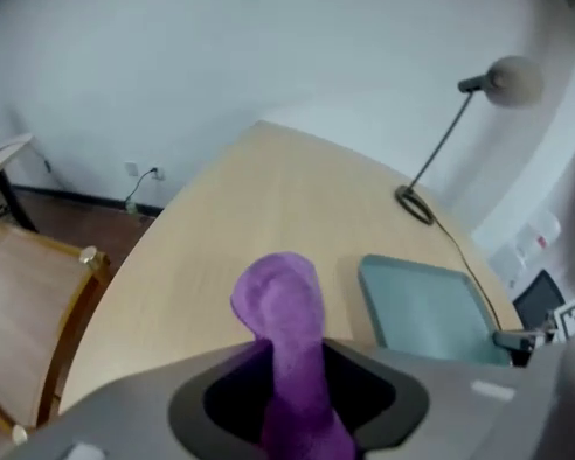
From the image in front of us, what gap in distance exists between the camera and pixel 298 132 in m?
0.729

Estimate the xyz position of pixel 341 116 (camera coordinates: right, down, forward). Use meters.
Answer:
(0.243, -0.518, 0.723)

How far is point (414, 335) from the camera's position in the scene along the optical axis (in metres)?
0.155

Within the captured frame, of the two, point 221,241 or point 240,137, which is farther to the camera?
point 240,137

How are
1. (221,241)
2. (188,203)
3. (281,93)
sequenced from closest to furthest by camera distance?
(221,241) < (188,203) < (281,93)

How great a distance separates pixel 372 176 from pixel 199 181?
0.520 meters

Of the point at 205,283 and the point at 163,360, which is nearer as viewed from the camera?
the point at 163,360

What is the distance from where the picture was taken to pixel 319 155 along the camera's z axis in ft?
1.720

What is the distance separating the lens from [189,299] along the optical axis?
121mm

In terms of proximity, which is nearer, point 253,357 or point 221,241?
point 253,357

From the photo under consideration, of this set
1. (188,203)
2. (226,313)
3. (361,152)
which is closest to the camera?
(226,313)

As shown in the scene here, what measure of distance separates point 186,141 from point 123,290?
2.907ft

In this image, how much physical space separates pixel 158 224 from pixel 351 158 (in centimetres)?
67.4

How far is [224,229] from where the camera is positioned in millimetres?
188

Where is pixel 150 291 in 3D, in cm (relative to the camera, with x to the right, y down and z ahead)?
(-11.1, 4.6, 11.3)

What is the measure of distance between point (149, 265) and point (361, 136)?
930 millimetres

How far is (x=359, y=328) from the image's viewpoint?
0.470ft

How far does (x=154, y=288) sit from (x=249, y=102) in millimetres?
830

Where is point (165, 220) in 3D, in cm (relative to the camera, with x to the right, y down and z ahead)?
(-13.6, -1.4, 17.4)

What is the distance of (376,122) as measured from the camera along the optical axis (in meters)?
0.725

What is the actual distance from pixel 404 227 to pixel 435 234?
0.517ft

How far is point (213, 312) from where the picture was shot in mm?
119

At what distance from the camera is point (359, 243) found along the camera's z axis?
0.245 m
